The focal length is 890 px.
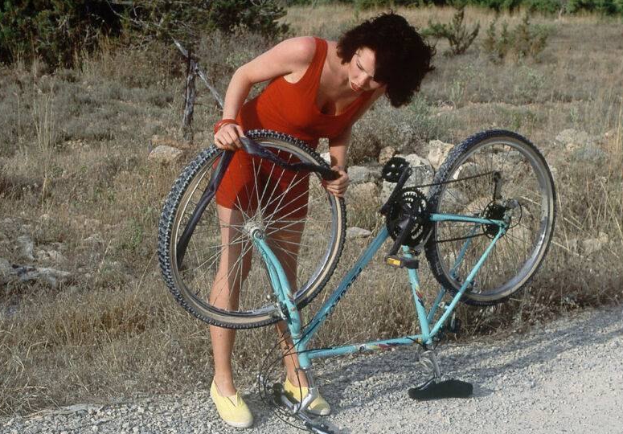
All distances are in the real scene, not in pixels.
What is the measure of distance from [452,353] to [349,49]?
5.52ft

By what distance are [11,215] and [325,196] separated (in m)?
2.52

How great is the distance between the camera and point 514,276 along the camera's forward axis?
15.0ft

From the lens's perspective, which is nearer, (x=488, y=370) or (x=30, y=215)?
(x=488, y=370)

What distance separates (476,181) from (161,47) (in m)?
8.57

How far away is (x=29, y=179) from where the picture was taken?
775cm

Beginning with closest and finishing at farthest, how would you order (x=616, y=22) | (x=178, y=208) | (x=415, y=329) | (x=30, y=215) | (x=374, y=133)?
(x=178, y=208), (x=415, y=329), (x=30, y=215), (x=374, y=133), (x=616, y=22)

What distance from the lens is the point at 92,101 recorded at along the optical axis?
1120cm

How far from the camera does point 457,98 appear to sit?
12.2 meters

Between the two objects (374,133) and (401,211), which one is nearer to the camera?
(401,211)

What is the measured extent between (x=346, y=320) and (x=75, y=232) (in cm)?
314

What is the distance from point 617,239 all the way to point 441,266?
2464 millimetres

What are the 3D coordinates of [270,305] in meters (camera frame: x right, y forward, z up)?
(-0.17, 3.62, -0.36)

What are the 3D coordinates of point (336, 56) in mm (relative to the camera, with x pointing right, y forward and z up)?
(96, 3447, 620)

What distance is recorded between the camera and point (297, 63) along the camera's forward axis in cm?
340

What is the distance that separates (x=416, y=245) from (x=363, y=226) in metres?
3.62

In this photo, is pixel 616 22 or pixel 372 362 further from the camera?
pixel 616 22

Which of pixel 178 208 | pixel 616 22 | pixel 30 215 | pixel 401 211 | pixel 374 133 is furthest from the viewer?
pixel 616 22

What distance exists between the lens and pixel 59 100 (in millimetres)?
10819

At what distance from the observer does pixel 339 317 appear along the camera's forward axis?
14.3ft

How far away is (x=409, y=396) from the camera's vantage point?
12.5 feet

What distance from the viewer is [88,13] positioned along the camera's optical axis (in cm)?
1354

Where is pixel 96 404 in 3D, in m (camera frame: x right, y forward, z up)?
(-0.87, 3.58, -0.76)
